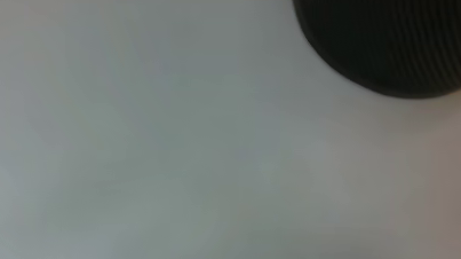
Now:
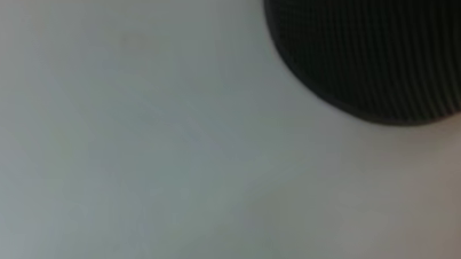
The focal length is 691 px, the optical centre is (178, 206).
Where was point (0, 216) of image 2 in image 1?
[67, 181]
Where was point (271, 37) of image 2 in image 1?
[298, 22]
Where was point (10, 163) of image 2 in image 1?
[74, 136]
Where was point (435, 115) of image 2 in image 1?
[442, 88]
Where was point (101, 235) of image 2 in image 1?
[152, 196]
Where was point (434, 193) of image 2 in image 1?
[443, 157]
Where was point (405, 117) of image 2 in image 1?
[416, 90]
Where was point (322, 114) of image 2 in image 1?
[343, 89]
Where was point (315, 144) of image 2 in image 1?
[337, 116]
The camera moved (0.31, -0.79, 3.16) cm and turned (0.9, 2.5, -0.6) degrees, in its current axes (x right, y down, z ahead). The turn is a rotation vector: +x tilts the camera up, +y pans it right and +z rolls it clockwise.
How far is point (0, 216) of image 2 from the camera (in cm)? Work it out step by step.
In image 1: (67, 181)
Lens distortion: small
Corrected for the turn = (67, 181) rotated by (-0.9, -2.5, 0.6) degrees = (36, 190)
Shift in x = 36 − 0 = 36 px
Pixels from centre = 36 − 178 = -142 px
Depth = (focal length × move right − pixels from centre × move ahead) / shift = (691 × 0.31 − (-142) × 3.16) / 36 = (214.21 − (-448.72)) / 36 = 662.93 / 36 = 18.4 cm
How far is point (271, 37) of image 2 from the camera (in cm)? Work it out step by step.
In image 1: (298, 22)
Lens distortion: small
Corrected for the turn = (298, 22) rotated by (-0.9, -2.5, 0.6) degrees = (269, 36)
Shift in x = 269 − 271 = -2 px, too small to triangulate
Depth ≈ 20.4 cm
